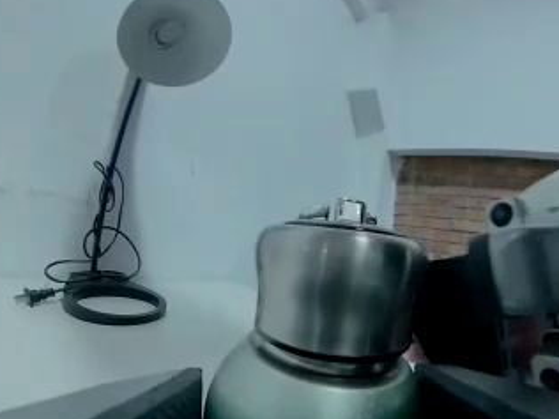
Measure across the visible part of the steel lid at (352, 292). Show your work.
True size ≈ 5.5 cm
Edge pixels: (258, 273), (413, 305)
Size in pixels = √((413 − 258)² + (305 − 273)²) = 158 px
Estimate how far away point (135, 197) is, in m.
0.474
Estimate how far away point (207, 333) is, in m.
0.324
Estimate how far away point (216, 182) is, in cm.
64.1
